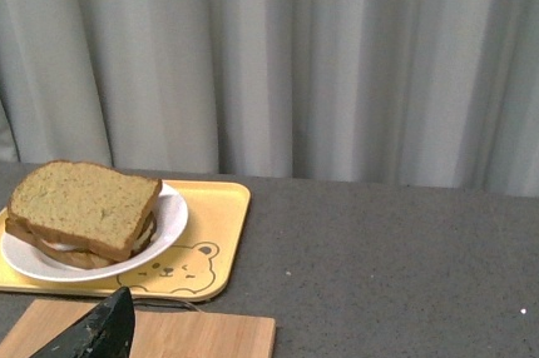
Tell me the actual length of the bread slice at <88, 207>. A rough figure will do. roughly 143 mm
